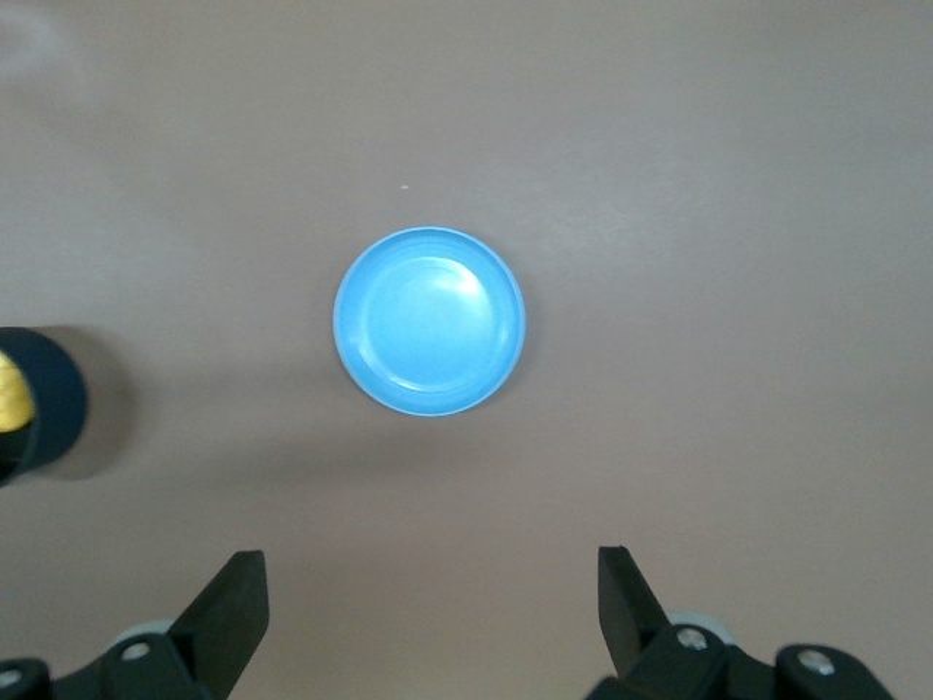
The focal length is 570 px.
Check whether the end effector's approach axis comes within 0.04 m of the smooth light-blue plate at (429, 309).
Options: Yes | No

No

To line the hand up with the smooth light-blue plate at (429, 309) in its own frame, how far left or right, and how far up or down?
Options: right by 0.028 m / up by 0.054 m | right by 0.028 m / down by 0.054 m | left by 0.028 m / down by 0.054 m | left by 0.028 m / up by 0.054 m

left by 0.028 m / up by 0.054 m

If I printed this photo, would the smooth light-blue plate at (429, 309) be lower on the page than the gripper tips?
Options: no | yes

no

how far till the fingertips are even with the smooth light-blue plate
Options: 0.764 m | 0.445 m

0.445 m

